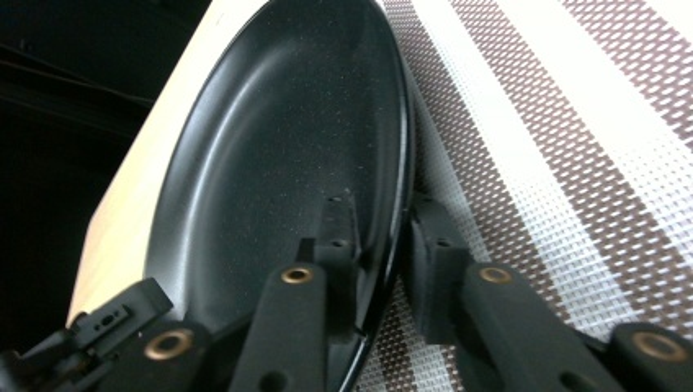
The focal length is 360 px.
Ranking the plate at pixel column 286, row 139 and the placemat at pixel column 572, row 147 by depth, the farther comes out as the plate.
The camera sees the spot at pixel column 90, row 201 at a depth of 1457 mm.
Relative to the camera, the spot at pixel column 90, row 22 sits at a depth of 1421 mm.
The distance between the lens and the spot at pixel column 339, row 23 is 143 mm.
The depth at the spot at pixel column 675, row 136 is 73 mm.
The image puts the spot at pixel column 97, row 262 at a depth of 517 mm.
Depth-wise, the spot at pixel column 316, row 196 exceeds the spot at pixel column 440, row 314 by 70 mm.
